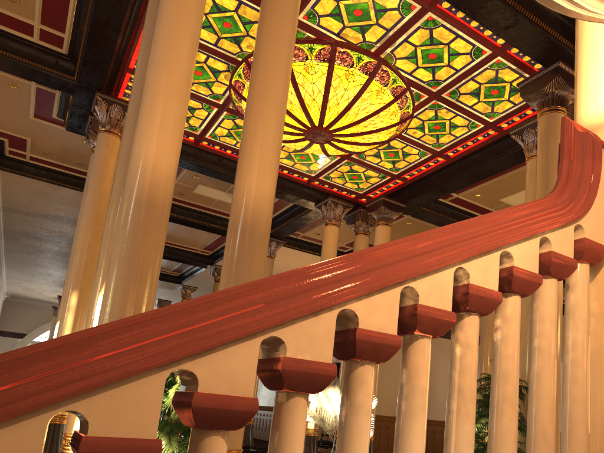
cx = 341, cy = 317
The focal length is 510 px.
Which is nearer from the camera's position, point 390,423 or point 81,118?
point 81,118

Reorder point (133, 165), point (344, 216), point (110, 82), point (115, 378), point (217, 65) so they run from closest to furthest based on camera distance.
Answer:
point (115, 378)
point (133, 165)
point (217, 65)
point (110, 82)
point (344, 216)

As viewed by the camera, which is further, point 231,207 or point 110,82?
point 110,82

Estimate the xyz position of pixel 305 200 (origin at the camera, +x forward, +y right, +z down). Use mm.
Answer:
(11562, -874, -2638)

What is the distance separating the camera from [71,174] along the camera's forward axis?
11.9 meters

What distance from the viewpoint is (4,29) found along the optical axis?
7.25 meters

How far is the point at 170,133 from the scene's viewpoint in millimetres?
3848

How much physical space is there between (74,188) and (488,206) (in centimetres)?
970

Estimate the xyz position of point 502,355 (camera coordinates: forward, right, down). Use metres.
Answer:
(1.12, 0.35, 0.08)

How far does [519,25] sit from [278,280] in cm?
653

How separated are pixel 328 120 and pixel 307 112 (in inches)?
14.2

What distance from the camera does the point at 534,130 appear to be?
7.80 m

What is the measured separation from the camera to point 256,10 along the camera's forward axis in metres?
6.51

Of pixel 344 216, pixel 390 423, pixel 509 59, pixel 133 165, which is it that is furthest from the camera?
pixel 390 423

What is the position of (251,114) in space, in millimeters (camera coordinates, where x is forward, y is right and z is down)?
(4324, -790, -1718)

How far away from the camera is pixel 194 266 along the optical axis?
1898 centimetres

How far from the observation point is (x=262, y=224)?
13.7ft

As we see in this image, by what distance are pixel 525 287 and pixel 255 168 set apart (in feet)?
11.4

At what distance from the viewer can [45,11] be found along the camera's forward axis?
22.6ft

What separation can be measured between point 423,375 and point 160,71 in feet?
12.6

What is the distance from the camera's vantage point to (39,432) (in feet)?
2.01

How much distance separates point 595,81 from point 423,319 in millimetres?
1042

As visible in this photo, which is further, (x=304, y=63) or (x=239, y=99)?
(x=239, y=99)
